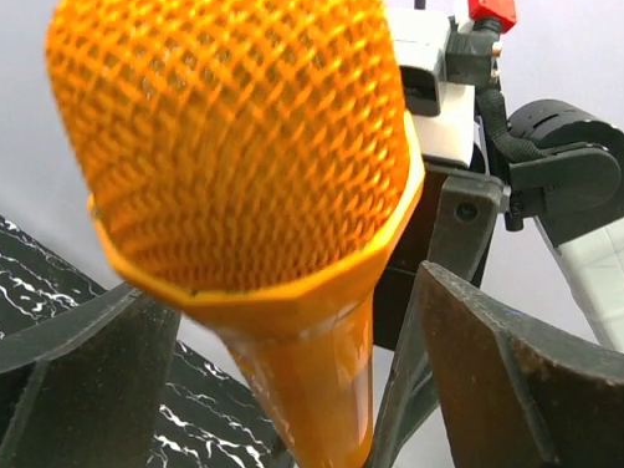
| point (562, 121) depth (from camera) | 0.257m. |
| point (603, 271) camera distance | 0.289m. |
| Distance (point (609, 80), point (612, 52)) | 0.029m. |
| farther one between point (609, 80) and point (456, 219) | Point (609, 80). |
